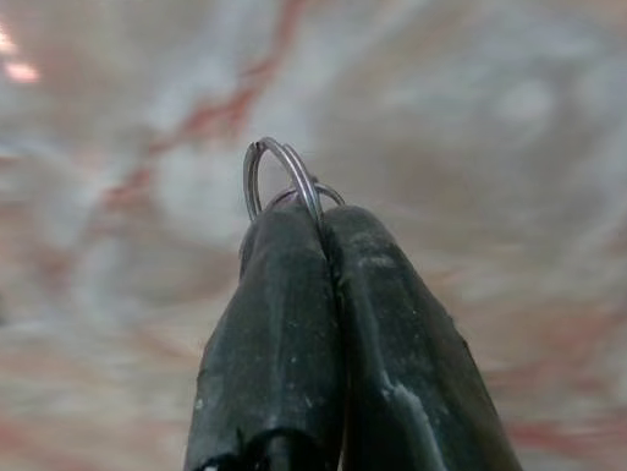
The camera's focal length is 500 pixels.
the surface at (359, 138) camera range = 8.7 inches
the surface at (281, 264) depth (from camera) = 2.7 inches
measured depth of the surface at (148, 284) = 10.2 inches
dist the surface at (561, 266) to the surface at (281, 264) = 9.2 inches
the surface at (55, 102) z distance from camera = 8.2 inches
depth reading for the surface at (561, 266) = 10.2 inches
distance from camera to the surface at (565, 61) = 8.1 inches
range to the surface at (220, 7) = 7.6 inches
